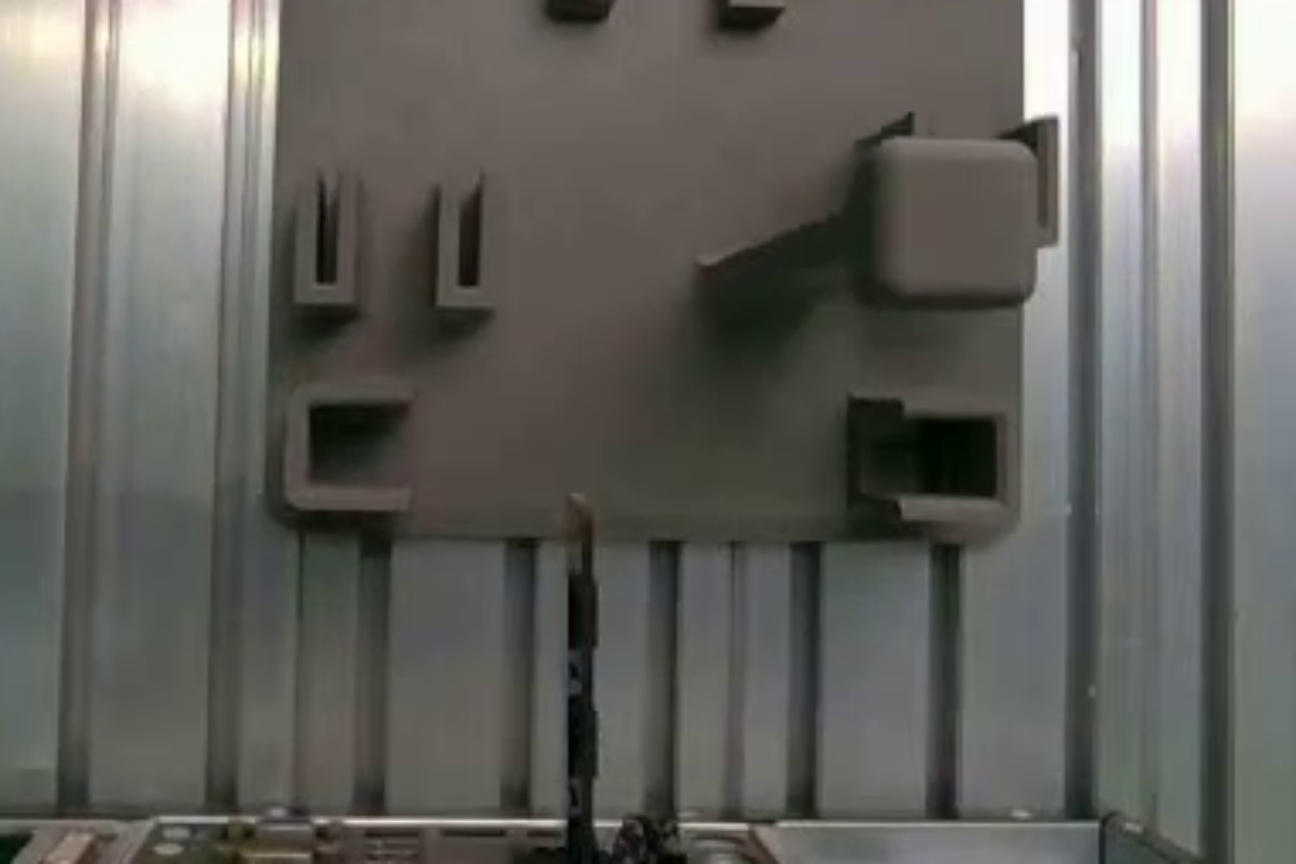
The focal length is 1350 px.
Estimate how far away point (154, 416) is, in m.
0.363
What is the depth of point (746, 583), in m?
0.371
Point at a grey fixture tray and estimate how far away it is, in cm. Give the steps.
Pixel: (671, 185)
Edges: (277, 136), (1055, 151)
Size in pixels = √((1055 - 277)² + (151 - 136)²) = 778 px
Physical size ≈ 20.1 cm
Depth = focal length · physical size / size in pixels = 1350 · 20.1 / 778 = 34.9 cm
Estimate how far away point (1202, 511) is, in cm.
38.0
